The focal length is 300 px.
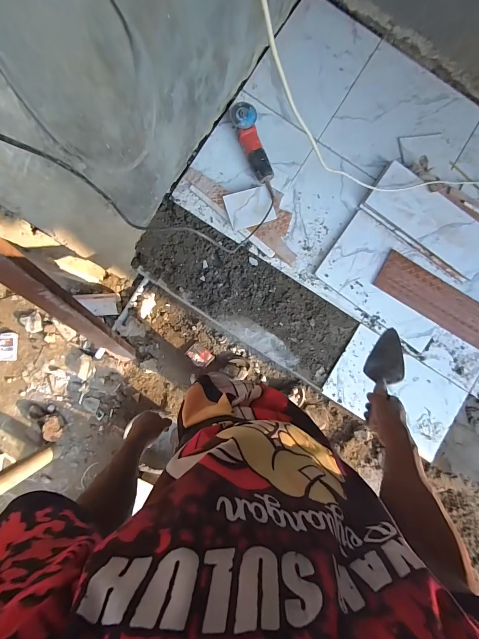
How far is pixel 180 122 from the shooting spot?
0.874 m

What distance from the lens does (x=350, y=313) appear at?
3.759ft

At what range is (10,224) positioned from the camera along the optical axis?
68.8cm

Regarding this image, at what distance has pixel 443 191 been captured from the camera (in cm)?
116.5

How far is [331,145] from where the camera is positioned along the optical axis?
1179 mm

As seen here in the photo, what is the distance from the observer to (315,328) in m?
1.149

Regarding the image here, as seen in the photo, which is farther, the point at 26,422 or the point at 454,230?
the point at 26,422

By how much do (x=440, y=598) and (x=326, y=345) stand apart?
0.971m

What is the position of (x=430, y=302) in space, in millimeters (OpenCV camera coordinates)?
(723, -65, 1146)

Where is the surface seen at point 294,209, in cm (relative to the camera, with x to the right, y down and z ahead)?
(20.8, -41.7, 114.5)

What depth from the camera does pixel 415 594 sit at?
199mm

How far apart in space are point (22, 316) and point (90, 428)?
22.42 inches

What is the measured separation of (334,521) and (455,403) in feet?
3.944

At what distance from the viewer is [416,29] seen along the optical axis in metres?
1.104

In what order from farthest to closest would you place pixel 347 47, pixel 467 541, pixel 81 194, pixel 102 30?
1. pixel 467 541
2. pixel 347 47
3. pixel 81 194
4. pixel 102 30

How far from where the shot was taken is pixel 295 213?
1145 millimetres

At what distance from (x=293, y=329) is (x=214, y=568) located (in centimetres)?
100.1

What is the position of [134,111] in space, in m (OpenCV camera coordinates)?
(-0.231, -0.459, 0.667)

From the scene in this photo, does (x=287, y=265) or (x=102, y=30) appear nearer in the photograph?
(x=102, y=30)

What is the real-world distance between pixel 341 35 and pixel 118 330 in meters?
1.508

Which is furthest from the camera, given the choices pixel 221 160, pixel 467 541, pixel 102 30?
pixel 467 541

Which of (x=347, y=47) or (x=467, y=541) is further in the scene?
(x=467, y=541)

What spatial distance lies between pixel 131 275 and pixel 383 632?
125.3 cm
